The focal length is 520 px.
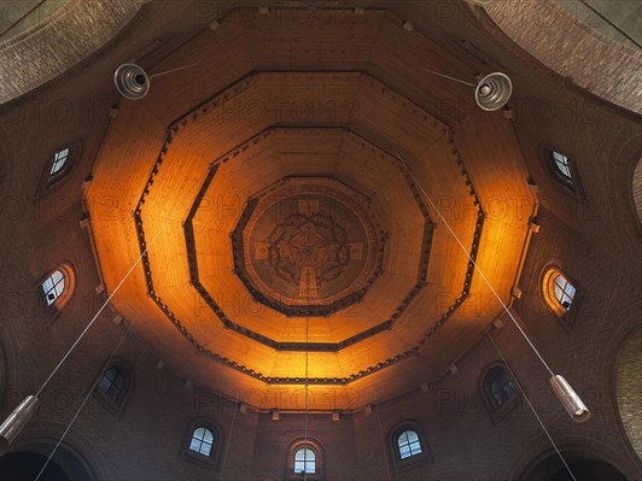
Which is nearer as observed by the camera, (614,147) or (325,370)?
(614,147)

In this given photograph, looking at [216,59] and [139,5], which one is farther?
[216,59]

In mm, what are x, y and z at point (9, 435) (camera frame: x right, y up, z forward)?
(-3622, -2269, 6012)

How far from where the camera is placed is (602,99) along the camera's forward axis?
832 cm

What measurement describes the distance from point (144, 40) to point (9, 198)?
3.90 meters

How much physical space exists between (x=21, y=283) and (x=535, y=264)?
12.1 metres

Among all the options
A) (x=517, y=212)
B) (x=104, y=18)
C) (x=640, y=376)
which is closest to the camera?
(x=104, y=18)

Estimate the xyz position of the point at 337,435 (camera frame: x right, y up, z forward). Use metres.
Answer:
(0.51, -6.21, 16.62)

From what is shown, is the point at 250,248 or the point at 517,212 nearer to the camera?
the point at 517,212

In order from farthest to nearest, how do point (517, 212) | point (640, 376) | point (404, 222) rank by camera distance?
point (404, 222) > point (517, 212) > point (640, 376)

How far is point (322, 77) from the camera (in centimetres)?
1274

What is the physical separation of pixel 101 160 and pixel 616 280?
37.8 ft

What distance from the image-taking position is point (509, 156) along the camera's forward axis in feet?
40.0

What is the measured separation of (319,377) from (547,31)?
1253cm

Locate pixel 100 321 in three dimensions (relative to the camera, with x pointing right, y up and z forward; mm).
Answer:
(-5964, -2189, 14060)

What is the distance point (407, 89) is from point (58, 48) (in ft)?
25.1

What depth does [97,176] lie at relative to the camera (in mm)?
12243

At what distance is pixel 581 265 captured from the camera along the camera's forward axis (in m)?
11.7

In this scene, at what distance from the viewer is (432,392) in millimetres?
16419

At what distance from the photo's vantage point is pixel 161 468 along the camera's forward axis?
1411 centimetres

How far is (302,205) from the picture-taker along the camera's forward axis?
16.9 meters

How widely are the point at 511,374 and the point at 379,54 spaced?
906 centimetres

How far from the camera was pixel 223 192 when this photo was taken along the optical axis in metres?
15.3
